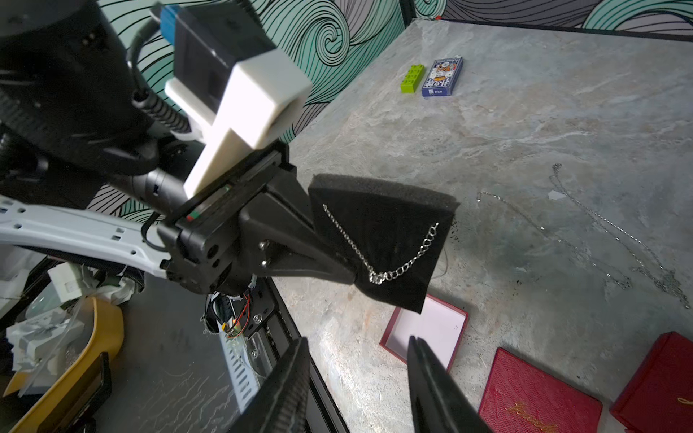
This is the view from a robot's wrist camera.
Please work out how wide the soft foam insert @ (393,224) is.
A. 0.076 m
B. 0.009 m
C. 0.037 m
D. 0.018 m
A
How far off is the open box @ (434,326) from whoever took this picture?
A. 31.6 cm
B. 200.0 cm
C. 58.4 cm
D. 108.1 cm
A
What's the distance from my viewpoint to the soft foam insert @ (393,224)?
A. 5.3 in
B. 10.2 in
A
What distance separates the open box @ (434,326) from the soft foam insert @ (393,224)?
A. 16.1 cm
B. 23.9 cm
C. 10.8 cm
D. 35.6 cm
B
